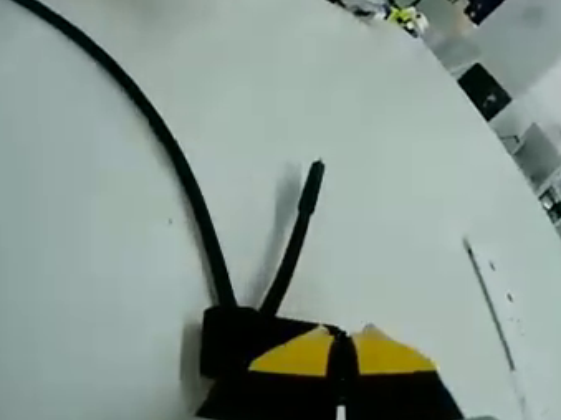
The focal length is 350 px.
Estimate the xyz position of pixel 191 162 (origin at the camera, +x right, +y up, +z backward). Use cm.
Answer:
(-4.0, 2.0, -15.1)

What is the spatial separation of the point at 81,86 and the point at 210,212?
0.083 meters

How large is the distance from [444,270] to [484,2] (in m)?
3.636

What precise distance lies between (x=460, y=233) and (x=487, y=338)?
10.6 centimetres

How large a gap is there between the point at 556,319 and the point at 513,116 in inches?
103.53

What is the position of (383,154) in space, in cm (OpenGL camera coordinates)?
(8.5, 4.6, -27.9)

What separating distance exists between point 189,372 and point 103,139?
9.3cm

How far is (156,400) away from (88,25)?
0.599 ft

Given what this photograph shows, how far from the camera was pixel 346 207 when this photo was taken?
20.2cm

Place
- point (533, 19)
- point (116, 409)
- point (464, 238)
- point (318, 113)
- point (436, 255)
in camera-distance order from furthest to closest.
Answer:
1. point (533, 19)
2. point (464, 238)
3. point (318, 113)
4. point (436, 255)
5. point (116, 409)

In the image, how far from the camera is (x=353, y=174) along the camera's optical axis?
228 millimetres

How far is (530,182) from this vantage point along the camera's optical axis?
1.950 metres

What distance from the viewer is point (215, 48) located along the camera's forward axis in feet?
0.722

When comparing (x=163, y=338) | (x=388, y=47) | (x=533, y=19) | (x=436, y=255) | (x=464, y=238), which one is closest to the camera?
(x=163, y=338)

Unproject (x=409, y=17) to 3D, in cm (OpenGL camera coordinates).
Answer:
(46.1, 71.2, -108.6)

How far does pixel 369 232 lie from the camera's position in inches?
7.90

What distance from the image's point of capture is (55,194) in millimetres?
104

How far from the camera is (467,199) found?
0.349 meters

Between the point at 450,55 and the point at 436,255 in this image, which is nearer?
the point at 436,255

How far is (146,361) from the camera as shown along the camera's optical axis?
0.093 m

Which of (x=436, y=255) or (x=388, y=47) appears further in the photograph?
(x=388, y=47)

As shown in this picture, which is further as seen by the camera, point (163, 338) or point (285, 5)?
point (285, 5)

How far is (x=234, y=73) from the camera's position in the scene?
215 mm
